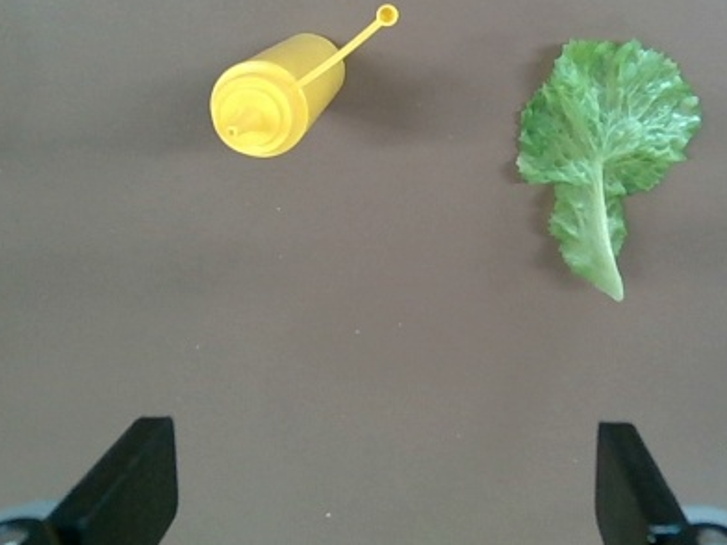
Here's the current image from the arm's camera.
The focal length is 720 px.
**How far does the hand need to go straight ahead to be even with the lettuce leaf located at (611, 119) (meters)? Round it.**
About 0.31 m.

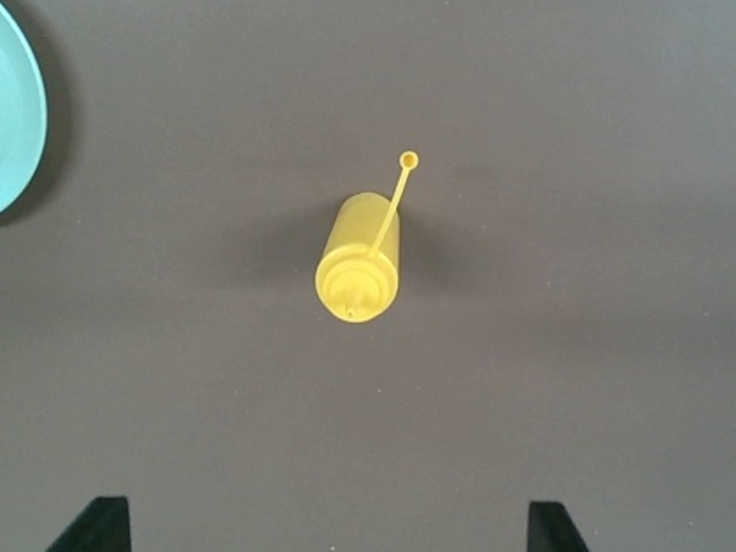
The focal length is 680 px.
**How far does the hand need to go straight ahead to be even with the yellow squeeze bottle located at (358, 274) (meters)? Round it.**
About 0.21 m.

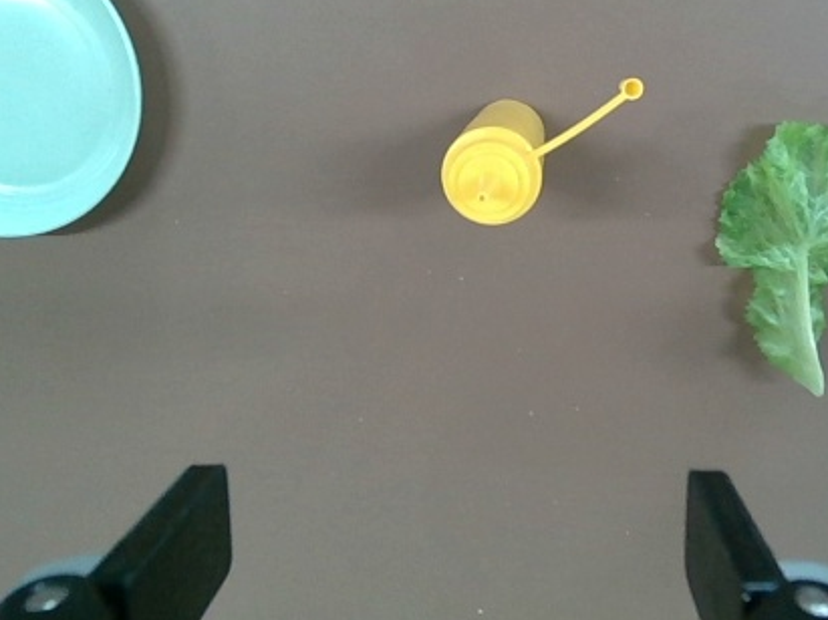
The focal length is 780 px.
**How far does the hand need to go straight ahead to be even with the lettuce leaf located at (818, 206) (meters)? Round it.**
About 0.33 m.

